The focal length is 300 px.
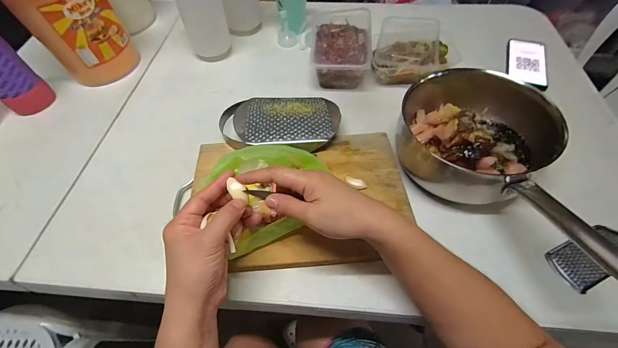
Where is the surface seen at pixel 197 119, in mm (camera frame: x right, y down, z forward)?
(-211, -104, 564)

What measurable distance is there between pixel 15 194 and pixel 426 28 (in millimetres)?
797

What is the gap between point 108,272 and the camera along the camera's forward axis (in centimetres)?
39.7

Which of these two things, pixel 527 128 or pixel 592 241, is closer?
pixel 592 241

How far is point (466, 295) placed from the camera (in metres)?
0.28

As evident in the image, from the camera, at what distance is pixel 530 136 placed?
1.486 ft

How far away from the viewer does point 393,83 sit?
0.58m

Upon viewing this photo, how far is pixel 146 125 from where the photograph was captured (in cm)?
54.5

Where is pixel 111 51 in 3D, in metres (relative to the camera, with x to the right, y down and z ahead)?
(-0.389, -0.240, 0.584)

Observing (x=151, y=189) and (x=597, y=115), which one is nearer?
(x=151, y=189)

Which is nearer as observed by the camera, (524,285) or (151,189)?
(524,285)

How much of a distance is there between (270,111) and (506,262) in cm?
41.4

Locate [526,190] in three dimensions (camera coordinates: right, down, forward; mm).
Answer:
(258, 20, 353)

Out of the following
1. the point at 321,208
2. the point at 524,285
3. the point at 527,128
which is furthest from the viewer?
the point at 527,128

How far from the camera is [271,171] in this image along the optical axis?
1.014 ft

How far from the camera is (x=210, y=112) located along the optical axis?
57.8cm

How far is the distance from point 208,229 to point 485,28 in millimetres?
796

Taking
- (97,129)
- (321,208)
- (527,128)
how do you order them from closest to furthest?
1. (321,208)
2. (527,128)
3. (97,129)

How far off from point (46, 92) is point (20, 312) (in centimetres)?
47.5

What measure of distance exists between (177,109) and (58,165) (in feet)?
0.70

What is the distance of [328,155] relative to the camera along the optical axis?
1.583 ft

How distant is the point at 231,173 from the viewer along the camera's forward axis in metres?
0.33

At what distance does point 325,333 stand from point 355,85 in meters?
0.52
